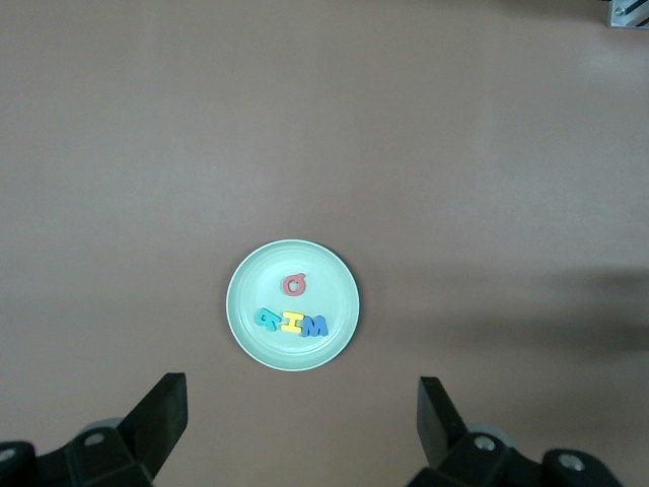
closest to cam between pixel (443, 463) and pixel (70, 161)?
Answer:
Pixel (443, 463)
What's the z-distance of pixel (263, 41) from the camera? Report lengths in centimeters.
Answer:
Approximately 59.2 cm
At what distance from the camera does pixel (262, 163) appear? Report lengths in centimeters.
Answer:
Approximately 60.1 cm
